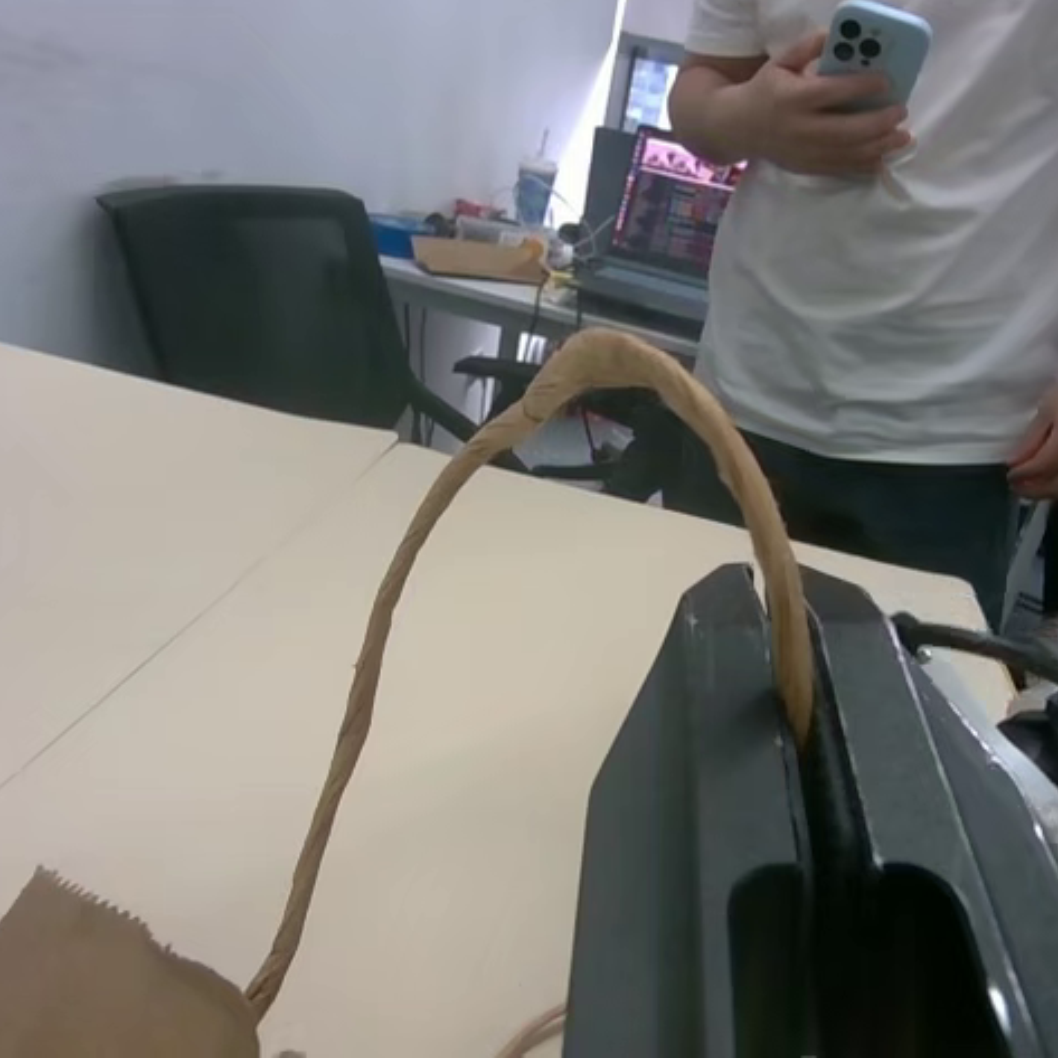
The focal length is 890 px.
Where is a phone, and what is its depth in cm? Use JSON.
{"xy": [875, 39], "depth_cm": 61.8}
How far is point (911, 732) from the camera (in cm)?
6.6
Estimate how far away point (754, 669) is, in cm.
7.0
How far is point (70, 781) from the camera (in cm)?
35.2
